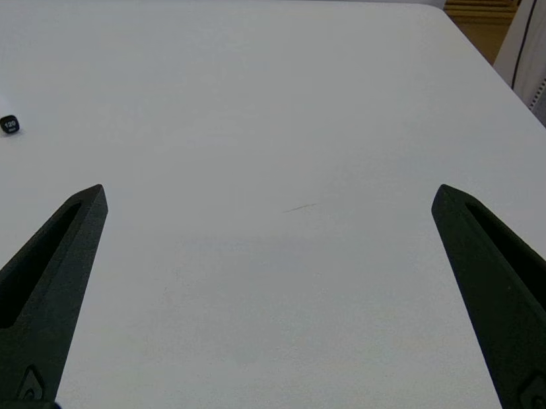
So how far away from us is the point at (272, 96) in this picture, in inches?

About 16.5 inches.

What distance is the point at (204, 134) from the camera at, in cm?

37.1 centimeters, roughly.

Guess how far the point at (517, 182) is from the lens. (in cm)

The point at (517, 182) sits about 36.2 centimeters away.

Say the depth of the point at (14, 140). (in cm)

34.5 centimeters from the camera.

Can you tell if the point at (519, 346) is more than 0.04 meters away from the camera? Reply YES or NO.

YES

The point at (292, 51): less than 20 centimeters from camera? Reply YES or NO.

NO

